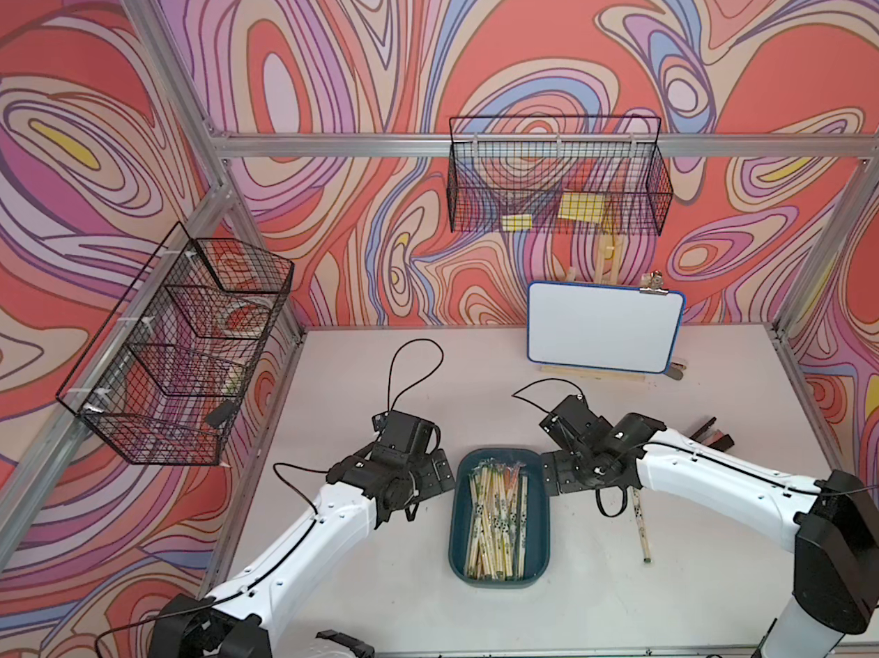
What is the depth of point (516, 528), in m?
0.899
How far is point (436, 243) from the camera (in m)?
1.101
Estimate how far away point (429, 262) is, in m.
1.129
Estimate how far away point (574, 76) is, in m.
0.854
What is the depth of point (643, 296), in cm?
95.8
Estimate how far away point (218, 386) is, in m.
0.781
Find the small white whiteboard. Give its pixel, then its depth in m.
(613, 326), 0.999 m
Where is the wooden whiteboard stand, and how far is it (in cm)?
(607, 260), 93.6 cm
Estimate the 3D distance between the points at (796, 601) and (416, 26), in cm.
92.9
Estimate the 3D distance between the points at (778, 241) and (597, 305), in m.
0.450
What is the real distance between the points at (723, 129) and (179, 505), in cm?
114.0
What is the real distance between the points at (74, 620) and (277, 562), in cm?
40.3
